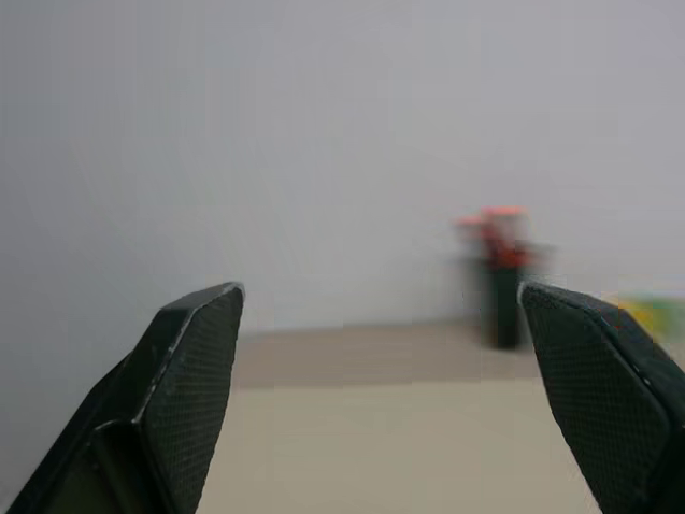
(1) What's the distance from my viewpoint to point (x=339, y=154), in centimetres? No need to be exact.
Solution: 77 cm
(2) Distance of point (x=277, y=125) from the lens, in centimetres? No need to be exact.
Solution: 77 cm
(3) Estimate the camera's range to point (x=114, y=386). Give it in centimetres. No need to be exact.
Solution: 6 cm
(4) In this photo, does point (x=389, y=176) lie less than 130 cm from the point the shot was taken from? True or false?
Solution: True
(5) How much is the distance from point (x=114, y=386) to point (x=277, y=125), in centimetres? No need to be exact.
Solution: 76 cm
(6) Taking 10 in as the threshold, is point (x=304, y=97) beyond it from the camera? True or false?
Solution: True
